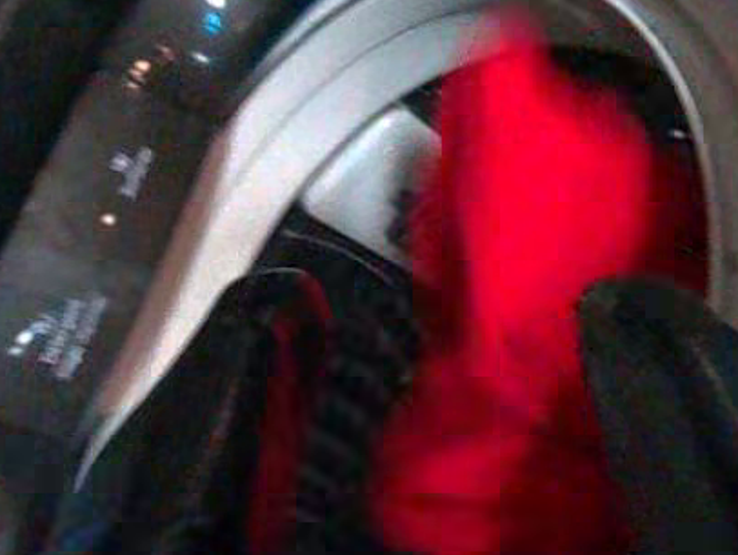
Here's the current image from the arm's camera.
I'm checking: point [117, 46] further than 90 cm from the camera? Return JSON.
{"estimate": false}
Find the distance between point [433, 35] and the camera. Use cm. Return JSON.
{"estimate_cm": 44}
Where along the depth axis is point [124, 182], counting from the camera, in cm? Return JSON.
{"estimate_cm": 41}
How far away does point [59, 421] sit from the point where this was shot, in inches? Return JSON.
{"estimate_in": 16}
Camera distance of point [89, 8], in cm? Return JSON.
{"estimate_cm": 36}
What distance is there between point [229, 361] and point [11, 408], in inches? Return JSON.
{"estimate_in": 14}
